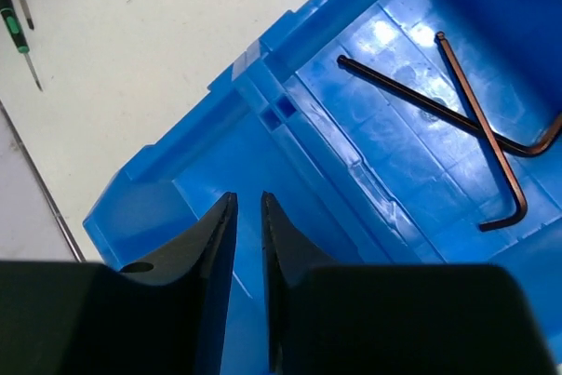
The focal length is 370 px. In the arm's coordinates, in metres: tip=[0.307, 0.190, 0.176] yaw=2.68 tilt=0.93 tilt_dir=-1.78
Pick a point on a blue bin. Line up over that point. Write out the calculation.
Blue bin: at (382, 183)
Spot straight below the gripper: (319, 182)
Offset right in the image ≈ 0.051 m
Offset up in the image ≈ -0.001 m
Image right, in the arm's axes = (cos(yaw), sin(yaw)) = (cos(2.68), sin(2.68)) = (-0.895, 0.445)
Image up, in the arm's axes = (-sin(yaw), cos(yaw)) = (-0.445, -0.895)
Move = offset right · image right + offset up · image up = 0.051 · (-0.895, 0.445) + (-0.001) · (-0.445, -0.895) = (-0.045, 0.024) m
New position = tip + move = (0.307, 0.190) + (-0.045, 0.024) = (0.262, 0.214) m
Length of the move = √((-0.045)² + 0.024²) = 0.051 m
Lined up before the move (within 0.02 m)? 0.051 ≥ 0.02, so no
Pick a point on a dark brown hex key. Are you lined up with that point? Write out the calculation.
Dark brown hex key: at (513, 183)
Spot straight below the gripper: (319, 182)
Offset right in the image ≈ 0.137 m
Offset up in the image ≈ 0.002 m
Image right, in the arm's axes = (cos(yaw), sin(yaw)) = (cos(2.68), sin(2.68)) = (-0.895, 0.445)
Image up, in the arm's axes = (-sin(yaw), cos(yaw)) = (-0.445, -0.895)
Move = offset right · image right + offset up · image up = 0.137 · (-0.895, 0.445) + 0.002 · (-0.445, -0.895) = (-0.124, 0.059) m
New position = tip + move = (0.307, 0.190) + (-0.124, 0.059) = (0.183, 0.249) m
Length of the move = √((-0.124)² + 0.059²) = 0.137 m
Lined up (within 0.02 m)? 0.137 ≥ 0.02, so no
